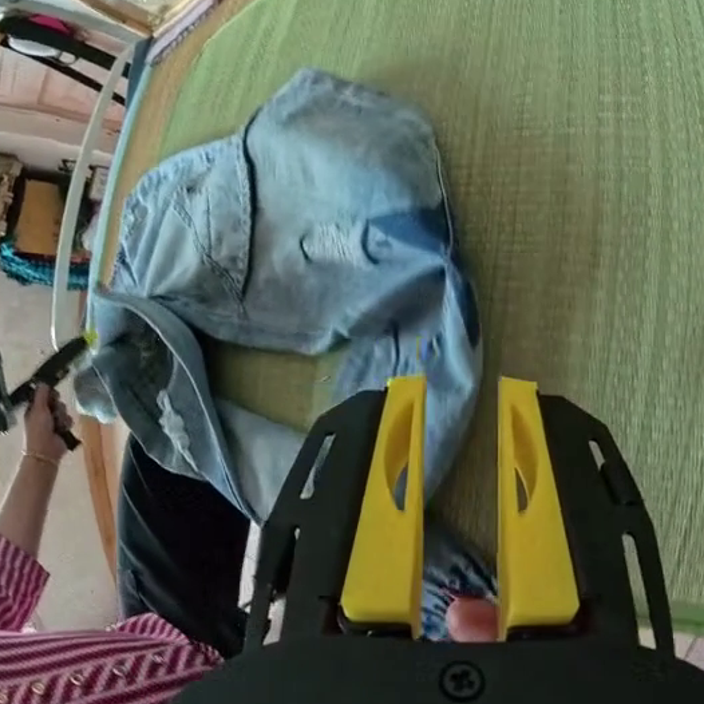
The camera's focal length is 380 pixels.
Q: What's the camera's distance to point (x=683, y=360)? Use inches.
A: About 6.3 inches.
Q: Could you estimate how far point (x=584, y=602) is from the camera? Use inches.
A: Approximately 1.9 inches.
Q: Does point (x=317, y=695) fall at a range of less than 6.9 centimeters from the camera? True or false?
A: true
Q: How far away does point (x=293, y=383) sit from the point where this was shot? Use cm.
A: Point (x=293, y=383) sits about 35.7 centimeters away.
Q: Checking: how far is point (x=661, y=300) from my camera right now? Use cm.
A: 17.1 centimeters or so.
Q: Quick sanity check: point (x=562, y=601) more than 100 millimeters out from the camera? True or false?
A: false
